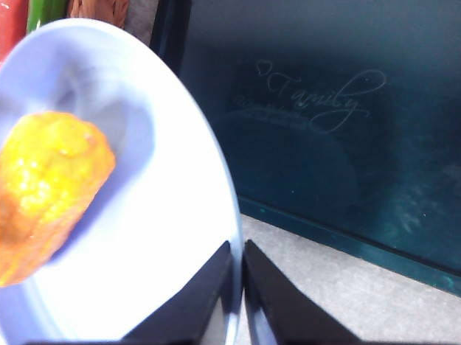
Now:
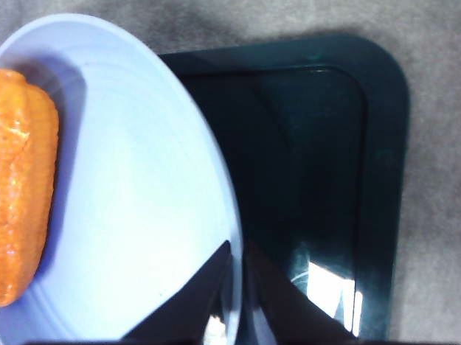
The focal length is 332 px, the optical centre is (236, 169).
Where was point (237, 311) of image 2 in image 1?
moved
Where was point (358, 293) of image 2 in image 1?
out of view
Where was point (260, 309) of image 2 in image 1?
on the gripper
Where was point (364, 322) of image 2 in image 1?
out of view
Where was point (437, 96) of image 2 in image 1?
out of view
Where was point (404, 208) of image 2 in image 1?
out of view
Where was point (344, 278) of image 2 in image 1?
out of view
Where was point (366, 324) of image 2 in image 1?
out of view
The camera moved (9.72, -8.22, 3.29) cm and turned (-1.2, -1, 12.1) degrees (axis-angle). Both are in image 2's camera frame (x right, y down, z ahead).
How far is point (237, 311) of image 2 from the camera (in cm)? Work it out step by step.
Same point in image 1: it moved, so can't triangulate
Depth by eye ≈ 10.8 cm
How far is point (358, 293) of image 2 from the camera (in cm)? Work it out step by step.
Same point in image 1: out of view, so can't triangulate
Depth by eye ≈ 12.1 cm
